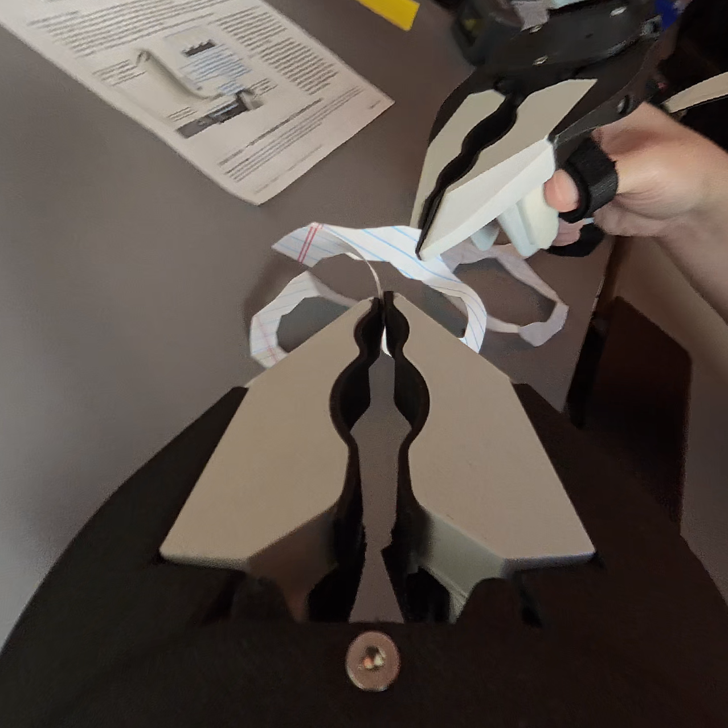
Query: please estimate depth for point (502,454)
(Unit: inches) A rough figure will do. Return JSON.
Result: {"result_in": 3}
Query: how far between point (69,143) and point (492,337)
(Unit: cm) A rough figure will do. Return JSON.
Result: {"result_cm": 30}
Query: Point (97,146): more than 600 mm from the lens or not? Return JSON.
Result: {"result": false}
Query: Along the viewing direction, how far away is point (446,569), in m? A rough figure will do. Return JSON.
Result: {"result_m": 0.07}
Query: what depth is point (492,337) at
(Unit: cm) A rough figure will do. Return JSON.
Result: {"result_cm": 34}
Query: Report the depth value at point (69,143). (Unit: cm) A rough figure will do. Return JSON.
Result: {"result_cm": 28}
